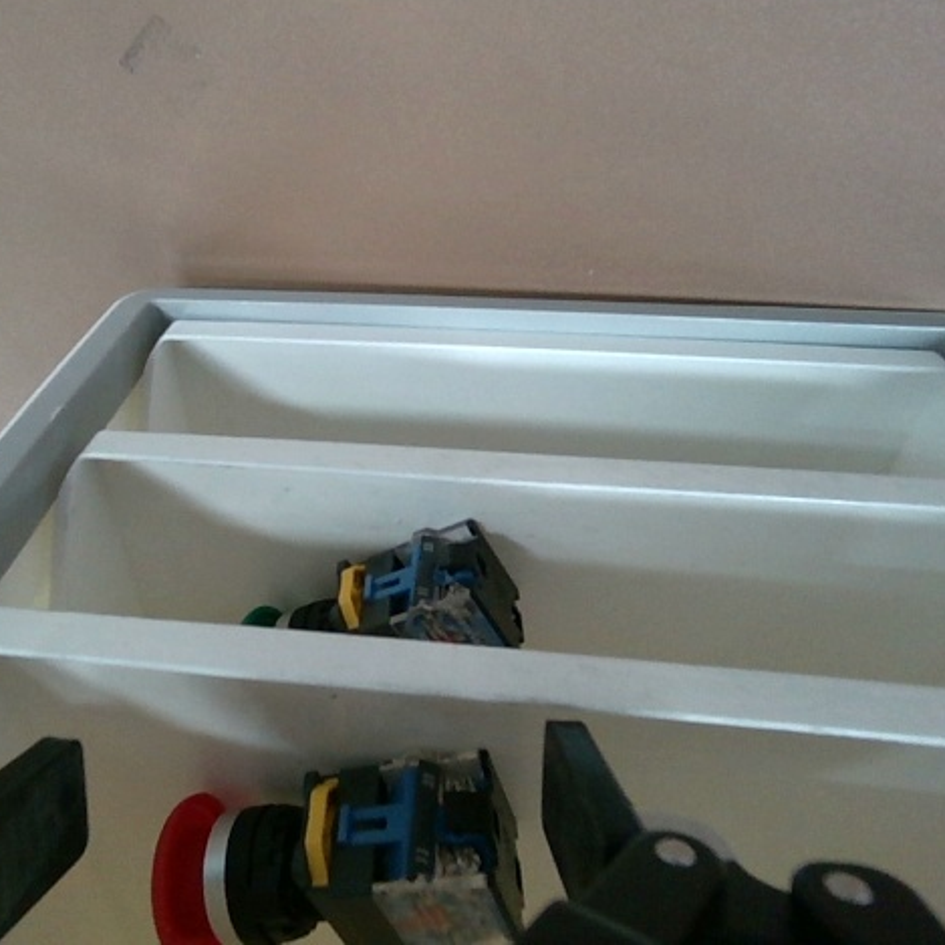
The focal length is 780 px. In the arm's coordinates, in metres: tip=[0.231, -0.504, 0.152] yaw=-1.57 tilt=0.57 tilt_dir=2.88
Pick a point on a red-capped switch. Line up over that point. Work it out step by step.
Red-capped switch: at (337, 857)
Where the gripper would land: (320, 737)
Offset right in the image ≈ 0.007 m
Offset up in the image ≈ -0.010 m
Image right, in the arm's axes = (cos(yaw), sin(yaw)) = (cos(-1.57), sin(-1.57)) = (0.001, -1.000)
Image up, in the arm's axes = (-sin(yaw), cos(yaw)) = (1.000, 0.001)
Move = offset right * image right + offset up * image up = 0.007 * (0.001, -1.000) + (-0.010) * (1.000, 0.001) = (-0.010, -0.007) m
Goal = tip + move = (0.231, -0.504) + (-0.010, -0.007) = (0.221, -0.511) m
Length of the move = sqrt((-0.010)^2 + (-0.007)^2) = 0.012 m
Lined up before moving (within 0.02 m)? 0.012 < 0.02, so yes
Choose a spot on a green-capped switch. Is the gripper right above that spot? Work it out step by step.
Green-capped switch: at (420, 591)
Where the gripper would land: (320, 737)
Offset right in the image ≈ 0.017 m
Offset up in the image ≈ 0.000 m
Image right, in the arm's axes = (cos(yaw), sin(yaw)) = (cos(-1.57), sin(-1.57)) = (0.001, -1.000)
Image up, in the arm's axes = (-sin(yaw), cos(yaw)) = (1.000, 0.001)
Move = offset right * image right + offset up * image up = 0.017 * (0.001, -1.000) + 0.000 * (1.000, 0.001) = (0.000, -0.017) m
Goal = tip + move = (0.231, -0.504) + (0.000, -0.017) = (0.231, -0.521) m
Length of the move = sqrt(0.000^2 + (-0.017)^2) = 0.017 m
Lined up (within 0.02 m)? 0.017 < 0.02, so yes
